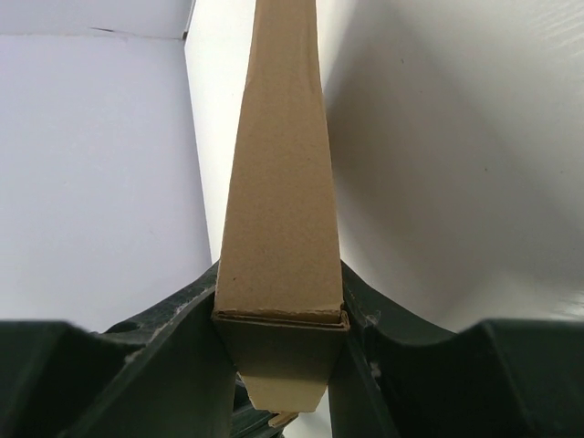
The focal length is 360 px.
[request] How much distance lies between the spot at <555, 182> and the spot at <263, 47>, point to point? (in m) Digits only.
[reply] 0.118
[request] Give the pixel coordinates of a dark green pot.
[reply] not in frame
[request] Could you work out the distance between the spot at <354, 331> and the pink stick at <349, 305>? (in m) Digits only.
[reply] not found
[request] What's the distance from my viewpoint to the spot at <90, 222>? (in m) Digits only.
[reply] 0.796
